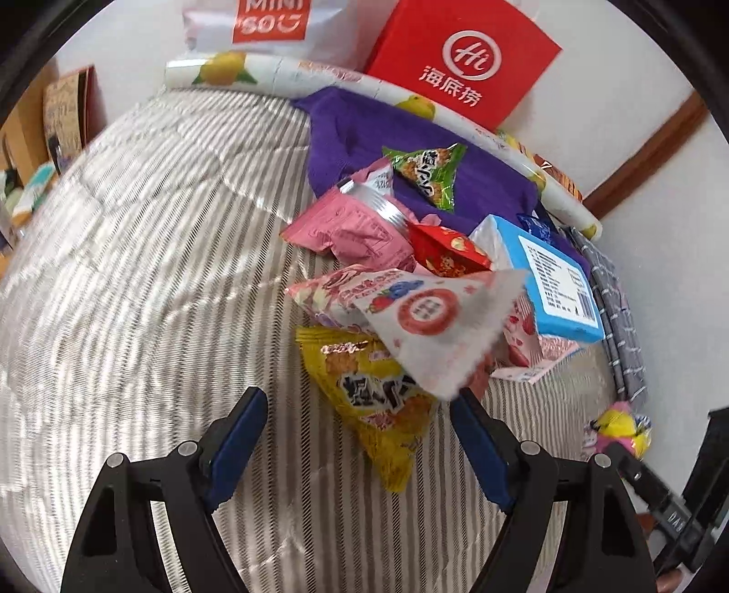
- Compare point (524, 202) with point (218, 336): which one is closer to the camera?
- Point (218, 336)
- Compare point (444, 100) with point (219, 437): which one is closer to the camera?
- Point (219, 437)
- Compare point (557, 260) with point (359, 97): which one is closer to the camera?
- Point (557, 260)
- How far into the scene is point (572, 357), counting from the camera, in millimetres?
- Approx. 249 millimetres
